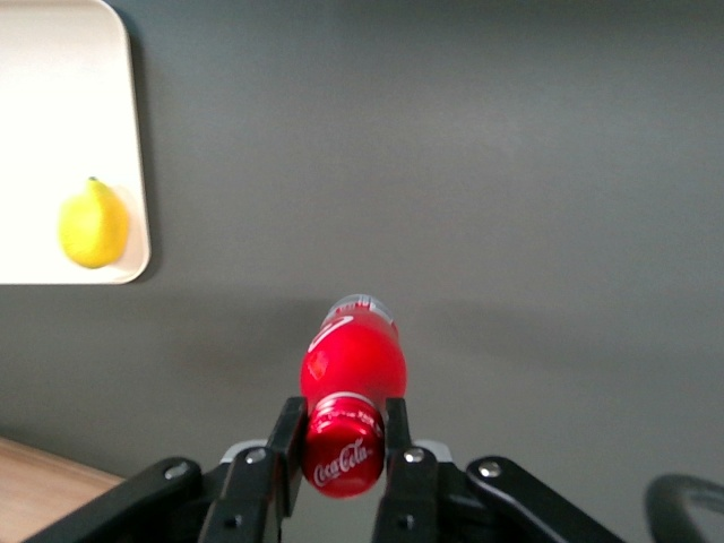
the spot at pixel <415, 313> to the spot at pixel <548, 494> depth separation:
0.353 m
the spot at pixel <86, 470> to the spot at pixel <336, 51> depth separation:
0.078 m
the spot at pixel <200, 249> depth from viewpoint:
0.432 m
camera range to the spot at pixel <632, 474>:
0.478 m
the spot at pixel <85, 353> distance from lens:
0.453 m
